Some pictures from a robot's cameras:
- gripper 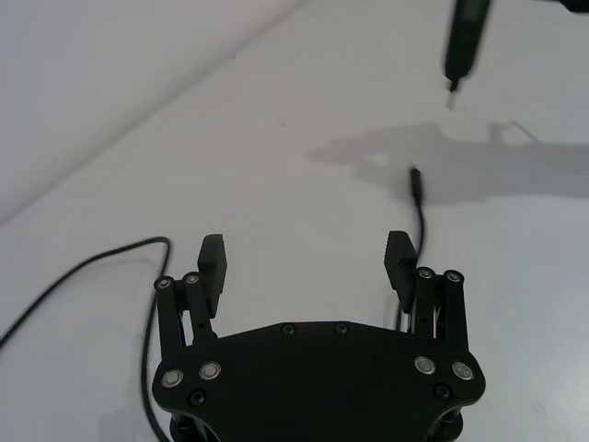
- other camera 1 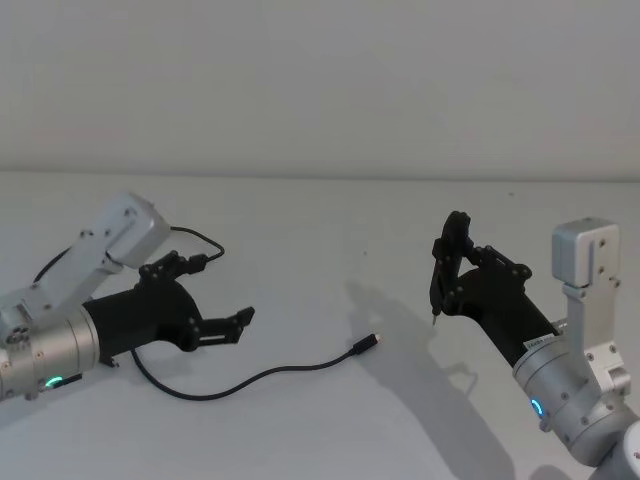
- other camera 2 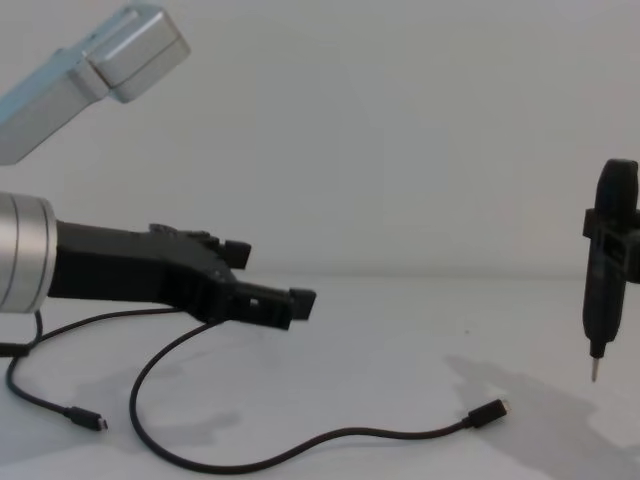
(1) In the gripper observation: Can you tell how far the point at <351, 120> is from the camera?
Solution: 41.4 cm
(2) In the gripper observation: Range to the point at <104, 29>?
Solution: 41.1 cm
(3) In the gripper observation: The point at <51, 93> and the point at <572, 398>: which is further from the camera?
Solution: The point at <51, 93>
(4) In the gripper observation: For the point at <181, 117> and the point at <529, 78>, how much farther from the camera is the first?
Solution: 12.8 cm
